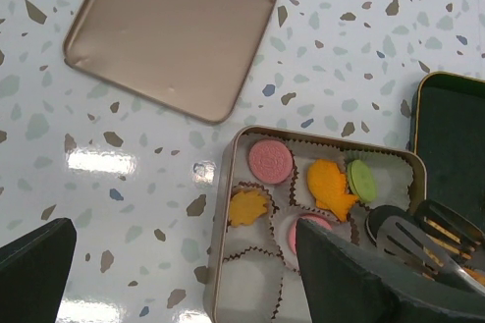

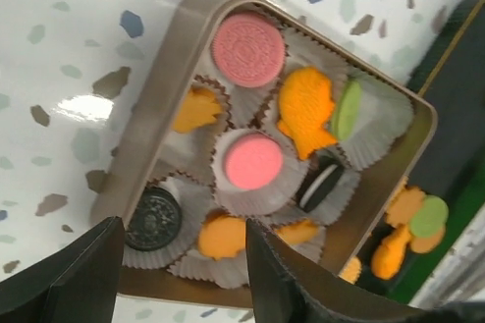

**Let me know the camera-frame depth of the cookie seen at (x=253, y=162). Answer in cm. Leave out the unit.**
27.8

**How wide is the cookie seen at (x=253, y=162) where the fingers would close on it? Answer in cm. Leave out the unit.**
4.2

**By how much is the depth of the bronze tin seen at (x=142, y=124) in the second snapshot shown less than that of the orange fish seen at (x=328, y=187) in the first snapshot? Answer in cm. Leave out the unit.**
15.0

